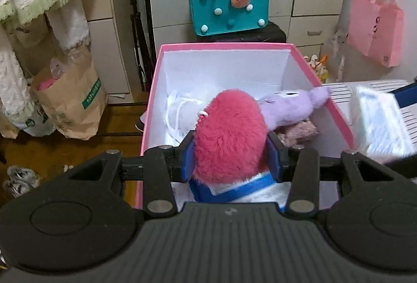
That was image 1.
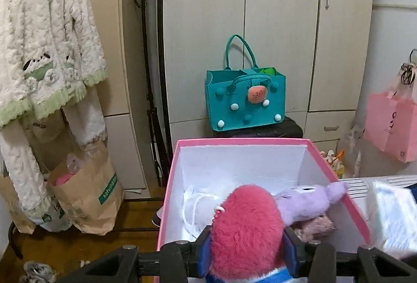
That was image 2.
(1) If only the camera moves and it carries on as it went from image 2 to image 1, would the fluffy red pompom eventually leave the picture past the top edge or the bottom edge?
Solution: the top edge
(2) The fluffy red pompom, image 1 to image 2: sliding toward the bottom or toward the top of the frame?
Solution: toward the bottom
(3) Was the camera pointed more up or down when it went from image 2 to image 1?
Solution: down
